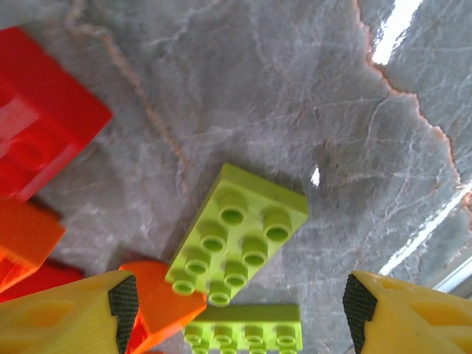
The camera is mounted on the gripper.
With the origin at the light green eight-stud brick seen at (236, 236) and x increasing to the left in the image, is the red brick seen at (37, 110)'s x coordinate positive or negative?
positive
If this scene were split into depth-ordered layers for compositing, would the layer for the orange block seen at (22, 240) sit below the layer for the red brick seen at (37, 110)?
yes
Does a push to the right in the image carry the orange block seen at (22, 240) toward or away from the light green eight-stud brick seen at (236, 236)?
toward
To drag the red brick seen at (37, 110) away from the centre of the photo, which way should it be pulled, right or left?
left
